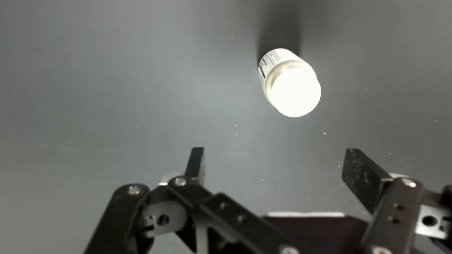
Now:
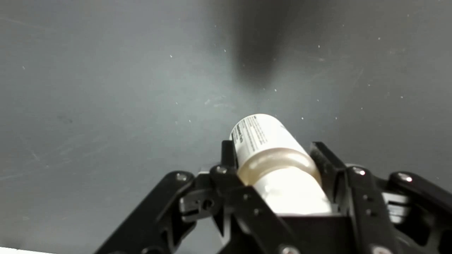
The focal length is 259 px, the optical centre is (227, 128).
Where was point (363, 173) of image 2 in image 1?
on the gripper
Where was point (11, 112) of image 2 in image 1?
hidden
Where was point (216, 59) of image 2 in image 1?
[257, 185]
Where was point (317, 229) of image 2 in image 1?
on the gripper
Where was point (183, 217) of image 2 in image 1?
on the gripper
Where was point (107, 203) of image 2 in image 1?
out of view
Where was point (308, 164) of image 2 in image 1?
moved
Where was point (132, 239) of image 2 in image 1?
on the gripper
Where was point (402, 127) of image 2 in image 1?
hidden
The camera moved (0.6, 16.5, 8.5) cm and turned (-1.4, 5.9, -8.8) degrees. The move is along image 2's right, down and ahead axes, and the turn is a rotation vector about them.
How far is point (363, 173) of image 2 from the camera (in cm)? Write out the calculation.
Match in image 1: it moves with the camera, so can't triangulate
Estimated depth ≈ 12.3 cm
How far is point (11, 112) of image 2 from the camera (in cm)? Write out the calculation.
Match in image 1: hidden, so can't triangulate
Estimated depth ≈ 34.2 cm
